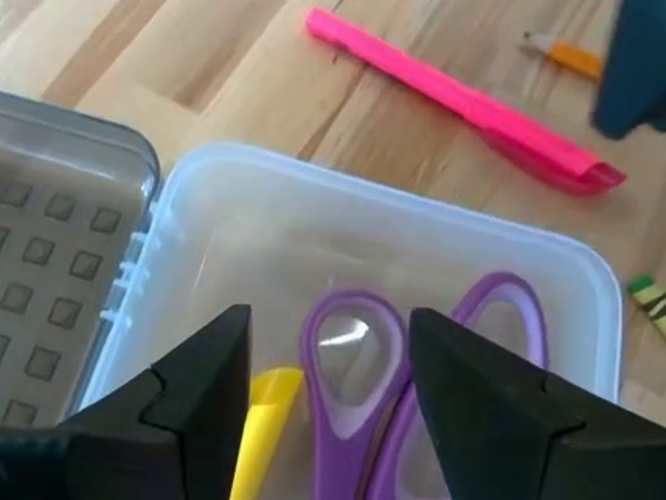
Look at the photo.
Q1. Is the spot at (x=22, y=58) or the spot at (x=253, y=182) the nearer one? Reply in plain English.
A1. The spot at (x=253, y=182) is the nearer one.

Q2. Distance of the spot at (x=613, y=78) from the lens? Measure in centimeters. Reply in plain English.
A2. The depth is 15.5cm.

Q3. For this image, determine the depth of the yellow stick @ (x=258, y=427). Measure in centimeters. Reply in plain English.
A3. The depth is 14.0cm.

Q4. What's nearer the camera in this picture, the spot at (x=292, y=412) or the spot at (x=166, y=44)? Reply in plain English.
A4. The spot at (x=292, y=412) is closest.

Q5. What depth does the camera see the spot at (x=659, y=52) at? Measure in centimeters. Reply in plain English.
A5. Its depth is about 14.2cm.

